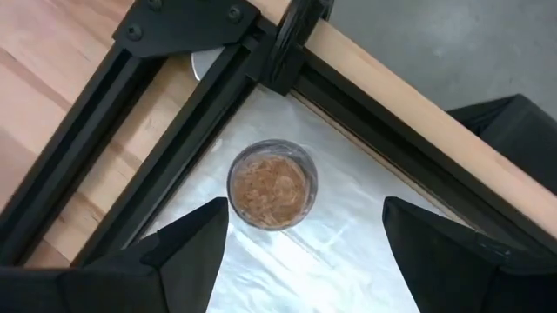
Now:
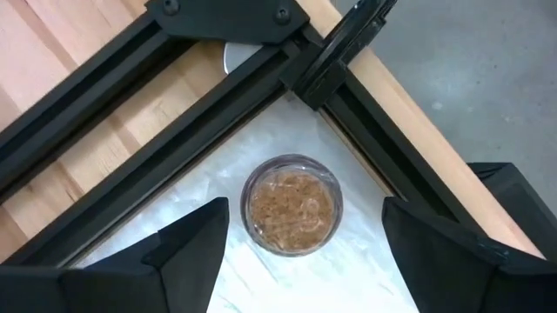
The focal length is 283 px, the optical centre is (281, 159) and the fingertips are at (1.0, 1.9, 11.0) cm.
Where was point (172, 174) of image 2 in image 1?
[174, 181]
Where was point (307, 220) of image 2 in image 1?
[284, 196]
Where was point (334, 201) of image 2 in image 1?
[304, 173]
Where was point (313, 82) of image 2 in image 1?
[275, 69]
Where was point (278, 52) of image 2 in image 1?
[239, 49]
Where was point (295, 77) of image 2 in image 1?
[258, 69]
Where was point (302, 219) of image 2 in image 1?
[280, 196]
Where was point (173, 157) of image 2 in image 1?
[171, 166]
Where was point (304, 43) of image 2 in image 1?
[261, 35]
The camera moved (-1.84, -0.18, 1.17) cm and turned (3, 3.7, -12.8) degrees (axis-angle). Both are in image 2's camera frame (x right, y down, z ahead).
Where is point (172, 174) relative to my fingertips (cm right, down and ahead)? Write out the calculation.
In image 1: (174, 181)
Lens distortion: small
Without the rotation = (174, 181) rotated by (-3, -3.7, 12.8) degrees = (148, 170)
Parallax in x = 148 − 172 = -24 px
Pixels from centre = 148 − 281 = -133 px
Depth = (focal length × move right − pixels from centre × move ahead) ÷ parallax = (283 × (-1.84) − (-133) × 1.17) ÷ (-24) = (-520.72 − (-155.61)) ÷ (-24) = -365.11 ÷ (-24) = 15.2 cm
Right of the camera = (x − centre x) × depth ÷ focal length = (172 − 281) × 15.2 ÷ 283 = -5.9 cm
Down from the camera = (y − centre y) × depth ÷ focal length = (174 − 159) × 15.2 ÷ 283 = 0.8 cm
Offset = (right, down, depth) − fingertips = (-5.9, 0.8, 15.2) − (1.0, 1.9, 11.0) = (-6.9, -1.1, 4.2) cm
Between the fingers? no
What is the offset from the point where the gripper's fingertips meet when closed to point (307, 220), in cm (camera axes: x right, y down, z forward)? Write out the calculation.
In image 1: (284, 196)
Lens distortion: small
Without the rotation = (284, 196) rotated by (-3, -3.7, 12.8) degrees = (256, 209)
Parallax in x = 256 − 307 = -51 px
Pixels from centre = 256 − 281 = -25 px
Depth = (focal length × move right − pixels from centre × move ahead) ÷ parallax = (283 × (-1.84) − (-25) × 1.17) ÷ (-51) = (-520.72 − (-29.25)) ÷ (-51) = -491.47 ÷ (-51) = 9.6 cm
Right of the camera = (x − centre x) × depth ÷ focal length = (307 − 281) × 9.6 ÷ 283 = 0.9 cm
Down from the camera = (y − centre y) × depth ÷ focal length = (220 − 159) × 9.6 ÷ 283 = 2.1 cm
Offset = (right, down, depth) − fingertips = (0.9, 2.1, 9.6) − (1.0, 1.9, 11.0) = (-0.1, 0.2, -1.4) cm
Between the fingers? yes
